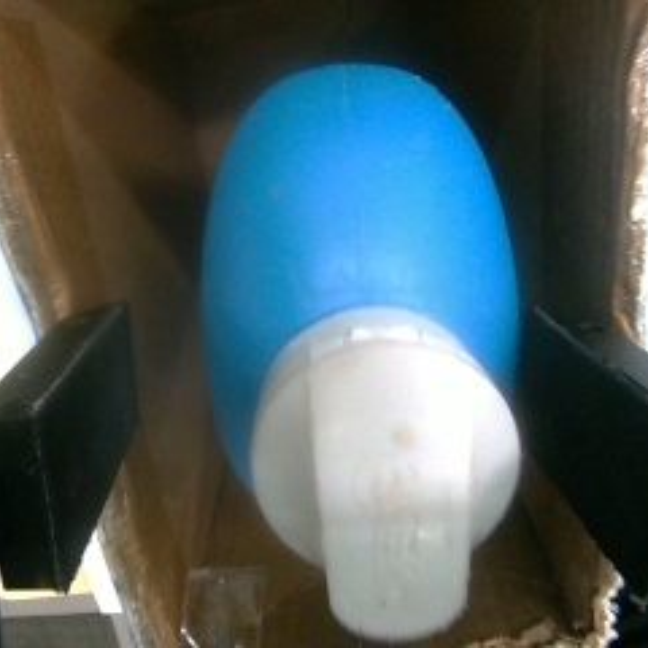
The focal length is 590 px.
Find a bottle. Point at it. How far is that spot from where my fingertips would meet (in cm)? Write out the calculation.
Where the fingertips would meet: pixel (317, 363), depth ≈ 11.4 cm
Bottle: pixel (360, 290), depth ≈ 7.2 cm
Ahead = object depth − fingertip depth = 7.2 − 11.4 = -4.2 cm
Right of the fingertips ≈ 0.2 cm
Down from the fingertips ≈ -1.2 cm
Total distance = √(ahead² + right² + down²) = √((-4.2)² + 0.2² + (-1.2)²) = 4.4 cm
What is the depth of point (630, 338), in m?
0.079
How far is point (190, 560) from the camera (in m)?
0.145
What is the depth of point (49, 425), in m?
0.069
